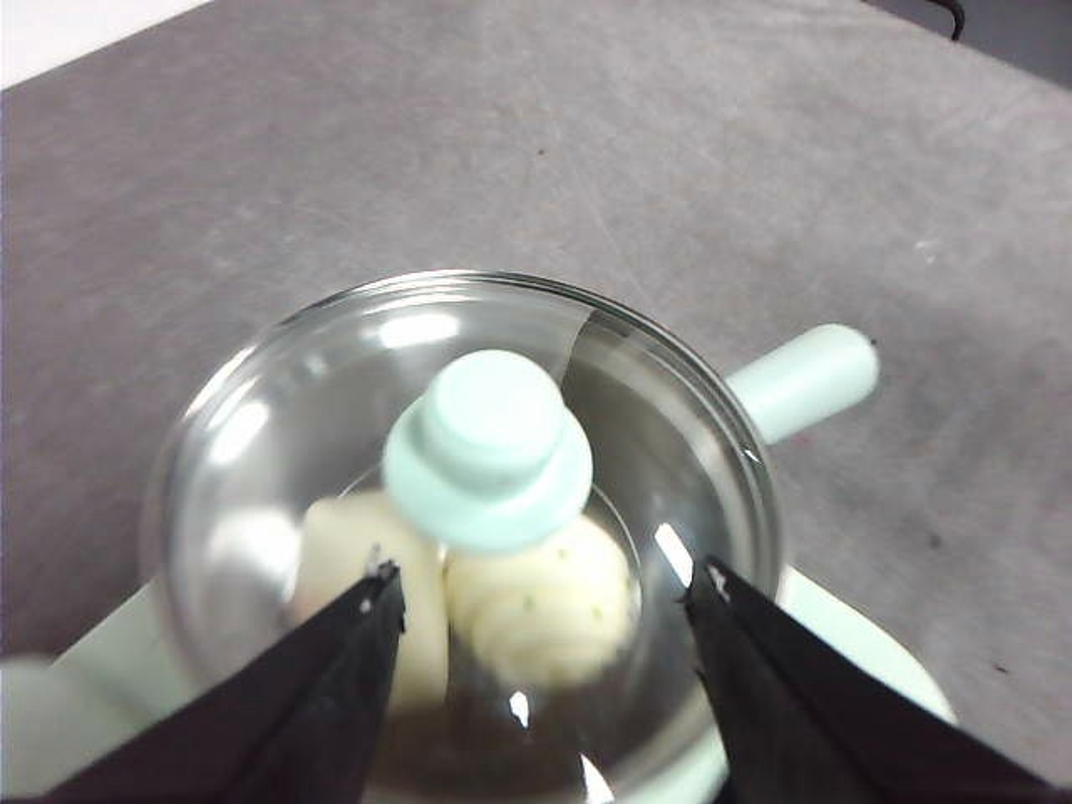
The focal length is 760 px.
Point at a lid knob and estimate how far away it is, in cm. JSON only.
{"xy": [486, 456], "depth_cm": 15.7}
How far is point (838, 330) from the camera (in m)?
0.28
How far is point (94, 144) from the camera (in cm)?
46.7
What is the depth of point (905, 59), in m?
0.63
